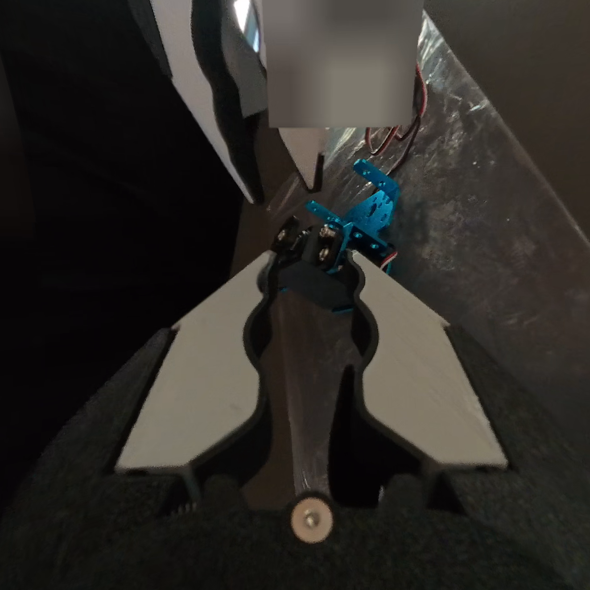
(1) What distance separates the spot at pixel (499, 359) from the camera?
Solution: Approx. 12.1 cm.
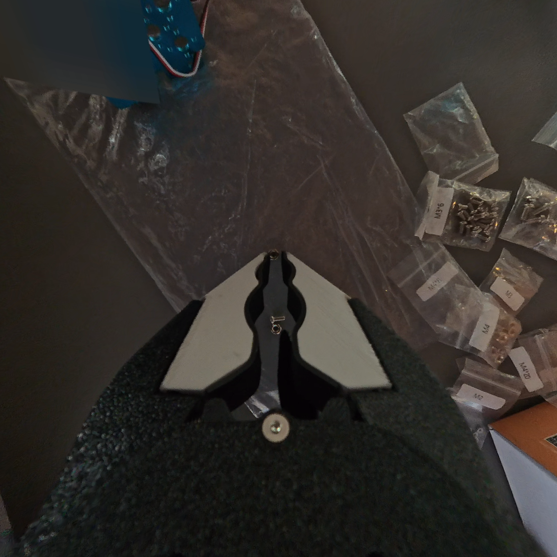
(2) What distance separates the spot at pixel (537, 531) from the camera?
Solution: Approx. 16.0 cm.
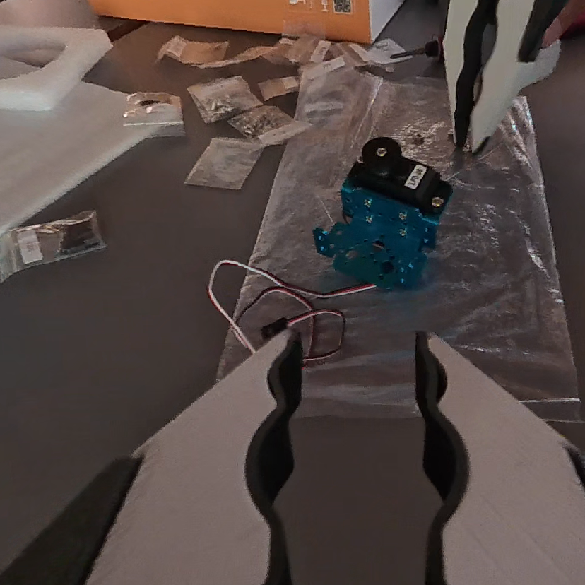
(3) What distance separates the spot at pixel (180, 578) from the camera?
Solution: Approx. 7.0 cm.
